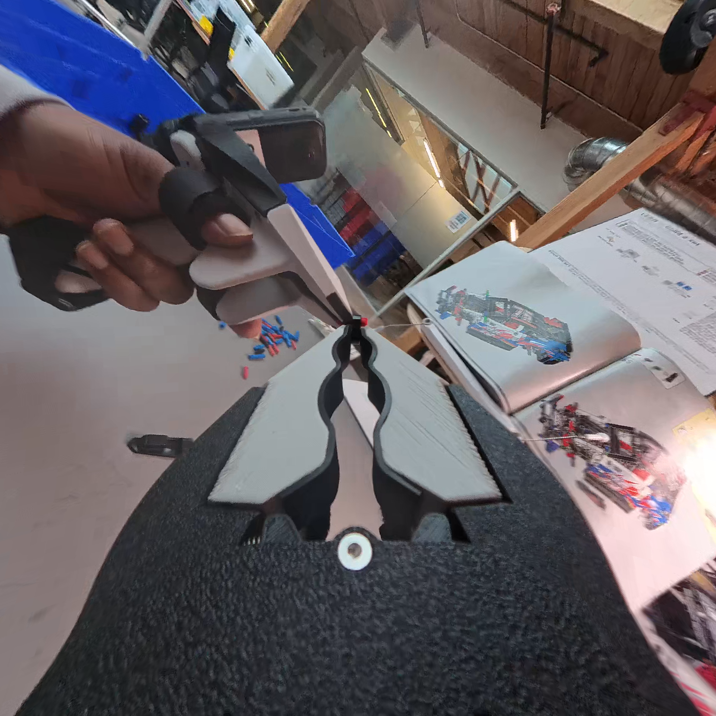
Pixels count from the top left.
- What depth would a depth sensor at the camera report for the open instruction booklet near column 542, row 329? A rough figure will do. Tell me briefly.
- About 39 cm from the camera.
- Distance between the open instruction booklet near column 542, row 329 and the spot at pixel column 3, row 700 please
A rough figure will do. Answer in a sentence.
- I get 49 cm.
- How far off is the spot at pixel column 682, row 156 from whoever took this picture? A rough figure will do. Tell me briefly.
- Approximately 232 cm.
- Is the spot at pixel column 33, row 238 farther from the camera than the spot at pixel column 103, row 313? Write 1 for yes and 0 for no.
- 0
